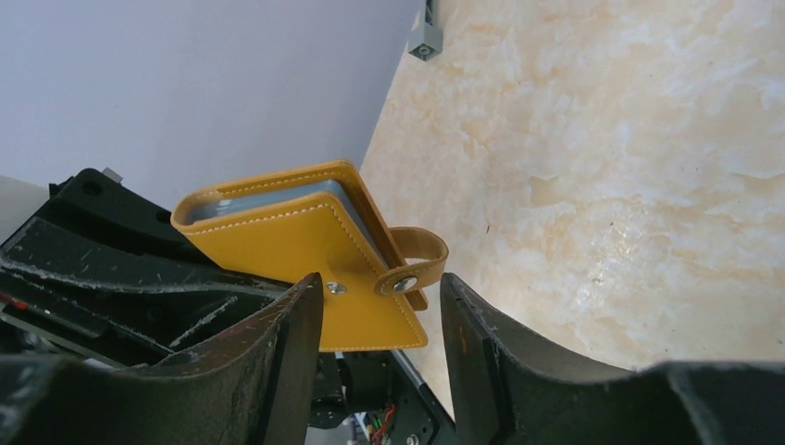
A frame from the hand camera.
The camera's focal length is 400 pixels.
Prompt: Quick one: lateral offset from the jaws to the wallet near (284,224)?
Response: Left 0.033 m

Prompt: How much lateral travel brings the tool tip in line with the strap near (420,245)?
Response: Right 0.016 m

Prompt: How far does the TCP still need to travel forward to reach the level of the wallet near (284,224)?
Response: 0.008 m

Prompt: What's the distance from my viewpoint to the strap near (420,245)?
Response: 0.167 m

